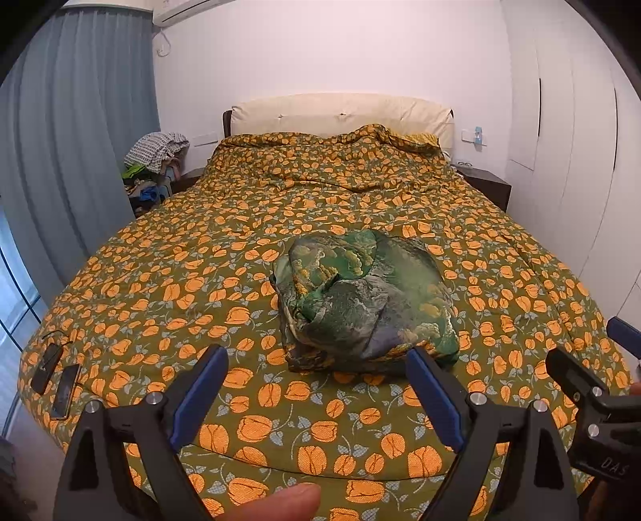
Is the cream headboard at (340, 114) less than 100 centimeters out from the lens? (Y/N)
N
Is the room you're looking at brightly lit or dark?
Brightly lit
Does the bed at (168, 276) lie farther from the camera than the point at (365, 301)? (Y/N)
Y
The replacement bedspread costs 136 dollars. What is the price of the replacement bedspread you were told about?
The replacement bedspread costs 136 dollars.
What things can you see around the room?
I can see a bed with a patterned cover, a bundle of green fabric, two dark handheld devices, a curtain, nightstands, a pile of clothes and white wardrobe doors.
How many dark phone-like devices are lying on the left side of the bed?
Two
